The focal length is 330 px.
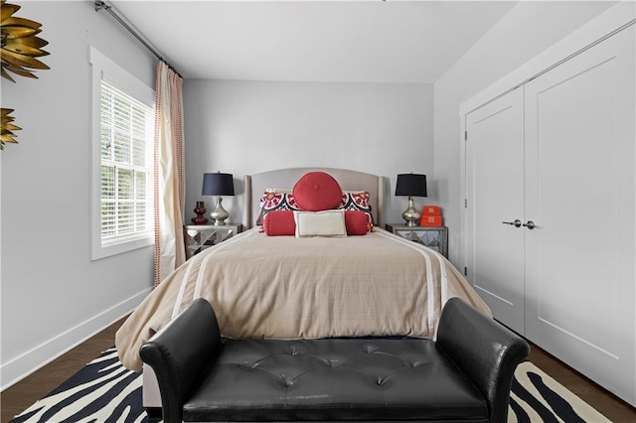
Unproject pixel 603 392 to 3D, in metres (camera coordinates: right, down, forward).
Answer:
(1.57, 1.00, 1.79)

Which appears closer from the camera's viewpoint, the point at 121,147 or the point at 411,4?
the point at 411,4

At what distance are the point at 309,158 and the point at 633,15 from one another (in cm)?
294

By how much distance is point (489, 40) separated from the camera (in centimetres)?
288

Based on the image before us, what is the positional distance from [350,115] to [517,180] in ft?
6.97

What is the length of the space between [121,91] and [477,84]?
3.26 meters

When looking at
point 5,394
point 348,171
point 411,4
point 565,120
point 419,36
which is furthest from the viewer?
point 348,171

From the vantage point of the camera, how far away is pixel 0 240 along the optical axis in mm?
1772

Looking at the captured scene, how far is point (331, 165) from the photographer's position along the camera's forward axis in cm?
405

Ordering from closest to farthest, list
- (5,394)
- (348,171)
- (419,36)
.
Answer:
(5,394), (419,36), (348,171)

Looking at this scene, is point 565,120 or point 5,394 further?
point 565,120

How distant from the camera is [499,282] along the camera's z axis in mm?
2816

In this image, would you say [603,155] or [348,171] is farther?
[348,171]

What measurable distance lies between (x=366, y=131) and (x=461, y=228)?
1621 mm

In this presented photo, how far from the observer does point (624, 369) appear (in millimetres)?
1711

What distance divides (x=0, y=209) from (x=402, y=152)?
3.71 metres

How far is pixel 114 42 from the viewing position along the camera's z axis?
276 centimetres

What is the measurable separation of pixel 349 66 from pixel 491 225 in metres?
2.20

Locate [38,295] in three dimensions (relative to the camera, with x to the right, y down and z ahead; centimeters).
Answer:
(-173, 52, 201)

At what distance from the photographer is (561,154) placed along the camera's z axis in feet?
6.98

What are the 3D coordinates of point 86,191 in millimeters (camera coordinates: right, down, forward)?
(-1725, -152, 2432)

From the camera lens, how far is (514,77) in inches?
100

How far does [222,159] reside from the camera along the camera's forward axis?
13.2 ft
